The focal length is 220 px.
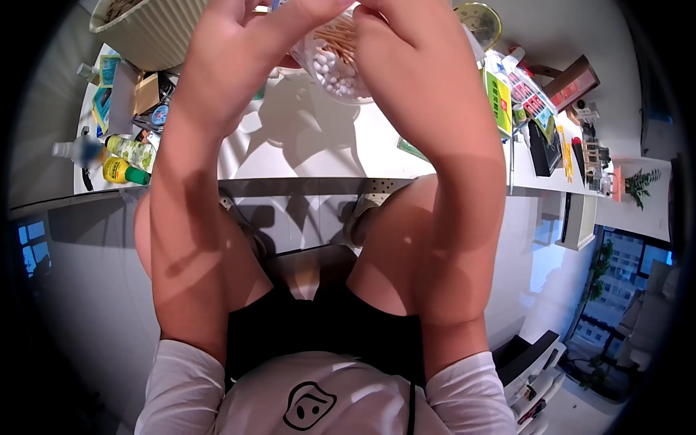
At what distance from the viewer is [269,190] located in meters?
0.971

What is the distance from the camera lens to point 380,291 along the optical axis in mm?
266

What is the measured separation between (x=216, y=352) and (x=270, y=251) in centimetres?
45.8

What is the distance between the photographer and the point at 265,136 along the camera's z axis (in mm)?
247

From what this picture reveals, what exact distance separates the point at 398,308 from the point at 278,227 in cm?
45.8

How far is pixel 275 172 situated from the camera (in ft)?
0.834

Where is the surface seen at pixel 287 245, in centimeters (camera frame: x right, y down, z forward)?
(-17.6, 10.5, 63.5)

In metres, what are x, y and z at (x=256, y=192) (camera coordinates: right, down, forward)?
(-0.407, -0.073, 0.939)

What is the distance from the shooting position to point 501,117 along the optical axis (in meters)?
0.228

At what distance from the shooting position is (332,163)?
269 millimetres

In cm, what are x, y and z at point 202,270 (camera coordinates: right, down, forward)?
(-10.7, 4.5, 13.5)

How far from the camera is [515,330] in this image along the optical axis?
1.119 meters

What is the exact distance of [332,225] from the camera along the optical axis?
0.665 meters

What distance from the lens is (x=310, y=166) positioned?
26.4 centimetres
